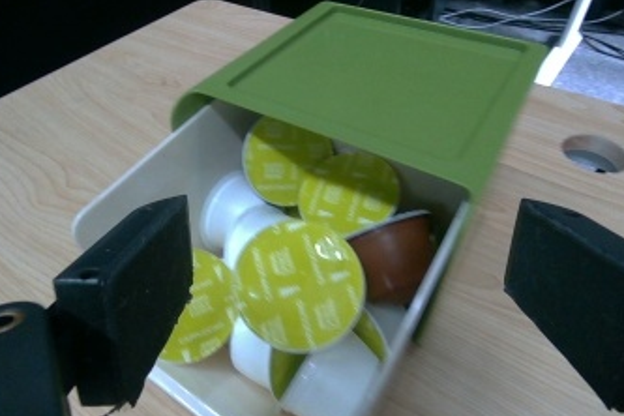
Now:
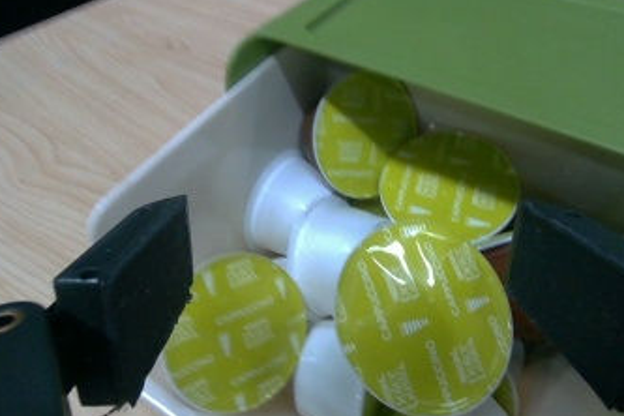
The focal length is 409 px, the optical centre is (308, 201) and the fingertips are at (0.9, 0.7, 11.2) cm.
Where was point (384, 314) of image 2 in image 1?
[268, 282]
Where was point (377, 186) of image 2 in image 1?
[297, 196]
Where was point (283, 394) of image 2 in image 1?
[221, 352]
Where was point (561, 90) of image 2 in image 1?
[399, 123]
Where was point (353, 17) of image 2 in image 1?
[267, 74]
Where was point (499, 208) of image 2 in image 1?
[382, 210]
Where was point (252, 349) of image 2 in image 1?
[195, 317]
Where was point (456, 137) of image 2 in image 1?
[358, 156]
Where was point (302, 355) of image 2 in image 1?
[236, 324]
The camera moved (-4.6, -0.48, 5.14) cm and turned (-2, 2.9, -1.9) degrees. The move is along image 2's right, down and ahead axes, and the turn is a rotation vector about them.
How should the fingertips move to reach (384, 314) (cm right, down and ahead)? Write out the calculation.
Match in image 1: (268, 282)
Lens distortion: small
Corrected for the turn = (268, 282) rotated by (2, -2.9, 1.9) degrees = (245, 266)
Disparity in x = 245 - 384 = -139 px
Pixels from centre = 245 - 308 = -63 px
Depth = (focal length * move right - pixels from centre * move ahead) / disparity = (409 * (-4.6) - (-63) * 5.14) / (-139) = (-1881.4 - (-323.82)) / (-139) = -1557.58 / (-139) = 11.2 cm
Right of the camera = (x - centre x) * depth / focal length = (384 - 308) * 11.2 / 409 = 2.1 cm
Down from the camera = (y - centre y) * depth / focal length = (314 - 201) * 11.2 / 409 = 3.1 cm
Offset = (right, down, depth) - fingertips = (2.1, 3.1, 11.2) - (0.9, 0.7, 11.2) = (1.2, 2.4, 0.0) cm
Between the fingers? no
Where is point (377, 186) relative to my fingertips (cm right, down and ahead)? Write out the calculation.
Match in image 1: (297, 196)
Lens distortion: small
Corrected for the turn = (297, 196) rotated by (2, -2.9, 1.9) degrees = (277, 181)
Disparity in x = 277 - 377 = -100 px
Pixels from centre = 277 - 308 = -31 px
Depth = (focal length * move right - pixels from centre * move ahead) / disparity = (409 * (-4.6) - (-31) * 5.14) / (-100) = (-1881.4 - (-159.34)) / (-100) = -1722.06 / (-100) = 17.2 cm
Right of the camera = (x - centre x) * depth / focal length = (377 - 308) * 17.2 / 409 = 2.9 cm
Down from the camera = (y - centre y) * depth / focal length = (186 - 201) * 17.2 / 409 = -0.6 cm
Offset = (right, down, depth) - fingertips = (2.9, -0.6, 17.2) - (0.9, 0.7, 11.2) = (2.0, -1.3, 6.0) cm
Between the fingers? no
